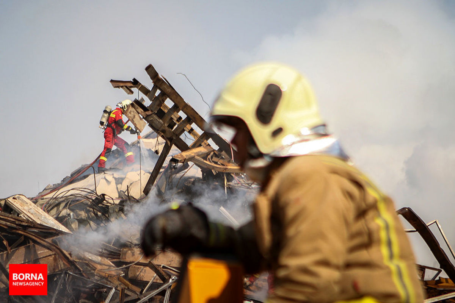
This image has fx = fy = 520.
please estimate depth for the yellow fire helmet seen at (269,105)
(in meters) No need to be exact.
1.5 m
